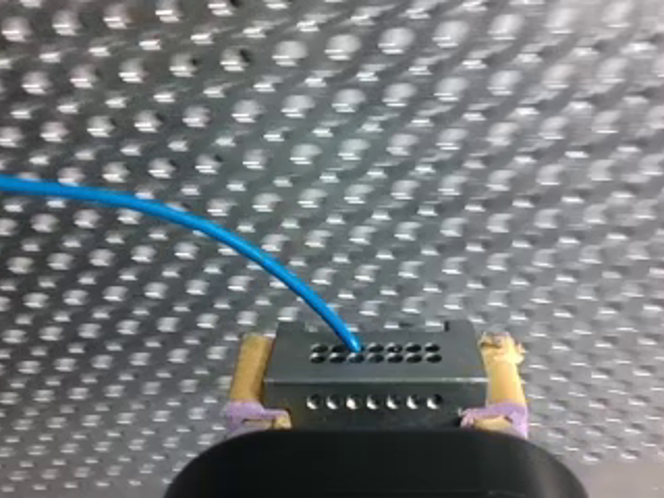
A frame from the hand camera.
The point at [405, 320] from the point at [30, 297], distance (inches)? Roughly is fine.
~7 inches

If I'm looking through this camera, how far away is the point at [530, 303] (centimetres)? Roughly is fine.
~28 centimetres

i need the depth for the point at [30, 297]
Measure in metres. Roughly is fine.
~0.31 metres

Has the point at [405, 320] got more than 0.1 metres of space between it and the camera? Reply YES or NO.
YES

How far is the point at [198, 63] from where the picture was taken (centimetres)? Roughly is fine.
~24 centimetres

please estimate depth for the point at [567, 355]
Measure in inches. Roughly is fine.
~12 inches

